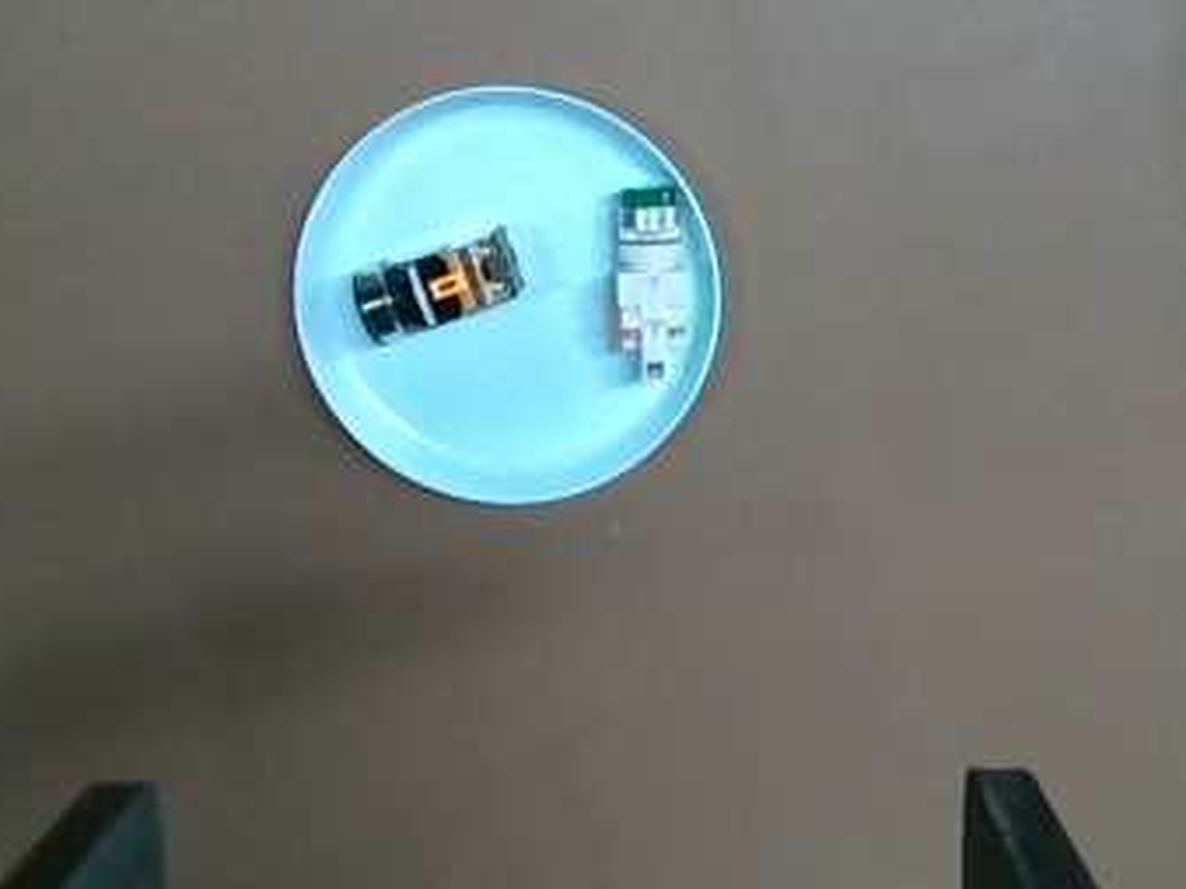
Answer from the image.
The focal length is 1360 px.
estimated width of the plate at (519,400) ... 0.19 m
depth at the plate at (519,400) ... 0.61 m
